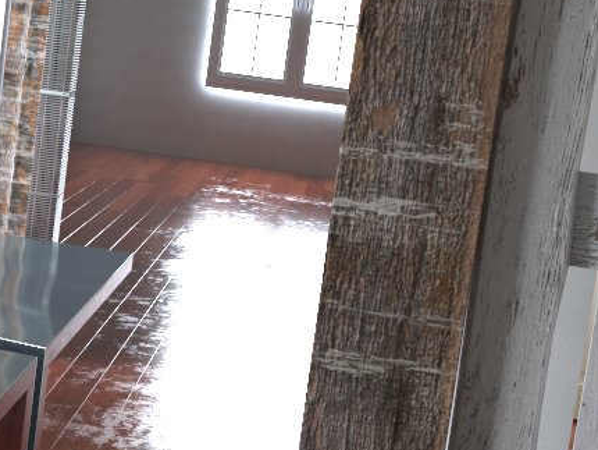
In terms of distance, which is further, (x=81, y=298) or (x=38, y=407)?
(x=81, y=298)

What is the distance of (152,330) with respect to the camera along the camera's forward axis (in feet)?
18.5

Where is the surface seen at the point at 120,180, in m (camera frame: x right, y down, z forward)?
(-1.39, -0.35, 9.60)

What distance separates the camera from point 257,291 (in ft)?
21.8

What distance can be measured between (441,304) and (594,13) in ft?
1.30

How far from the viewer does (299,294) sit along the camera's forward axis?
22.0 feet

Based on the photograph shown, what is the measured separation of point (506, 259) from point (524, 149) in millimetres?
138

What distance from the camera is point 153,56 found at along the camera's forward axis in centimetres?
1124

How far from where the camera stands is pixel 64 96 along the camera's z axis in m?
4.68

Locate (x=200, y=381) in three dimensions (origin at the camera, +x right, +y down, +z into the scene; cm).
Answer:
(-40, 62, 502)

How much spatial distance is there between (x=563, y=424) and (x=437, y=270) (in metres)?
0.47

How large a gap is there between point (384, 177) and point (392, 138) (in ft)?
0.16

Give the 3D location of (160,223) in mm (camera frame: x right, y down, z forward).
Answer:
(-910, -12, 8113)

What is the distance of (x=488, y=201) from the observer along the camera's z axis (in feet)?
4.98

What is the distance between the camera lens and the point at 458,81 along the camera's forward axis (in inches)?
57.3

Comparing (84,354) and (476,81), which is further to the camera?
(84,354)

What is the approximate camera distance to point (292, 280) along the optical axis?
7005mm

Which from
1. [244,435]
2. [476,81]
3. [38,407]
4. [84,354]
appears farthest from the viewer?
[84,354]

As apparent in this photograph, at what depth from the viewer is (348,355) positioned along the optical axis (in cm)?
152

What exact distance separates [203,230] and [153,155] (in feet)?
10.8

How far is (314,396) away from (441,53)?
17.5 inches

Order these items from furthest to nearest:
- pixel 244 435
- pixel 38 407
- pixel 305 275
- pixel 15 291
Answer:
1. pixel 305 275
2. pixel 244 435
3. pixel 15 291
4. pixel 38 407

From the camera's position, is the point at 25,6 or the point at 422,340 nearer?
the point at 422,340
